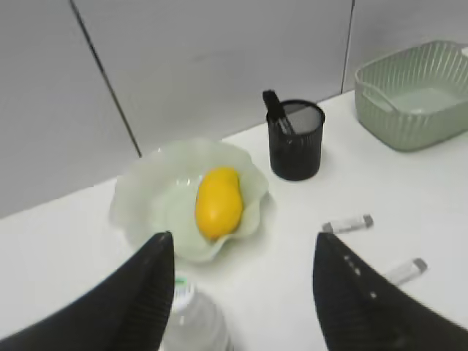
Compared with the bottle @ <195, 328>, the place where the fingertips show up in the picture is higher.
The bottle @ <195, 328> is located 7.5 inches from the end effector's fingertips.
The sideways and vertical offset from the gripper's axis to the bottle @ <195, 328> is 1.3 inches left and 5.9 inches down.
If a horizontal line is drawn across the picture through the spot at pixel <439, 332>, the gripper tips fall above it.
